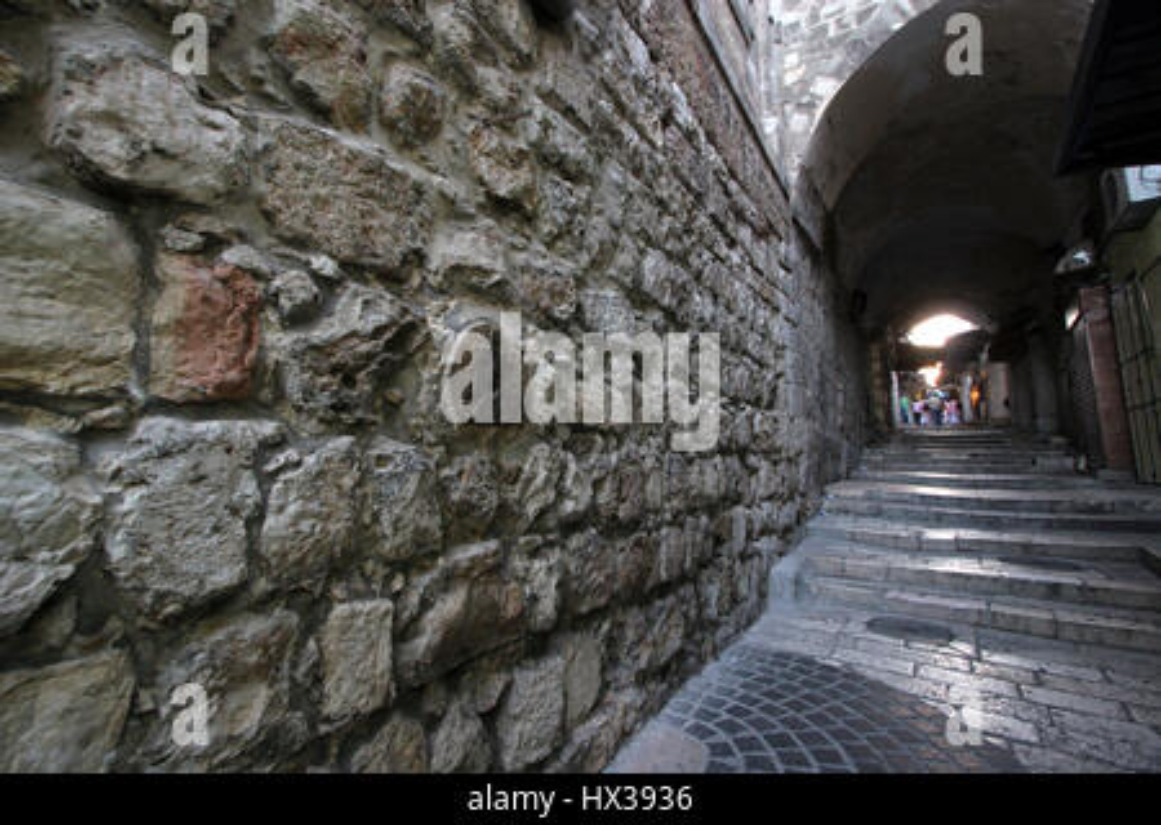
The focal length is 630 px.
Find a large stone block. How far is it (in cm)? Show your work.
Location: (140, 125)
Opposite edges: (55, 73), (243, 181)
Size in the image = sqrt((243 - 55)^2 + (181 - 73)^2) = 217 px
True size ≈ 34.2 cm
Distance from the camera = focal length * true size / size in the image = 630 * 34.2 / 217 = 99.3 cm
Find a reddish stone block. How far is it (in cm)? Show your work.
Location: (205, 331)
Opposite edges: (202, 400), (205, 261)
Size in the image = sqrt((205 - 202)^2 + (400 - 261)^2) = 139 px
True size ≈ 23.3 cm
Distance from the camera = focal length * true size / size in the image = 630 * 23.3 / 139 = 105.6 cm
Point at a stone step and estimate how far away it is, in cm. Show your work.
Location: (981, 540)
Opposite edges: (808, 527), (1144, 550)
Size in the image = sqrt((1144 - 808)^2 + (550 - 527)^2) = 337 px
True size ≈ 235.6 cm
Distance from the camera = focal length * true size / size in the image = 630 * 235.6 / 337 = 440.4 cm
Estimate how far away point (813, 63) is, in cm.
522.8
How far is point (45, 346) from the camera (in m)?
0.902
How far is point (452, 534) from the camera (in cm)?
148.4
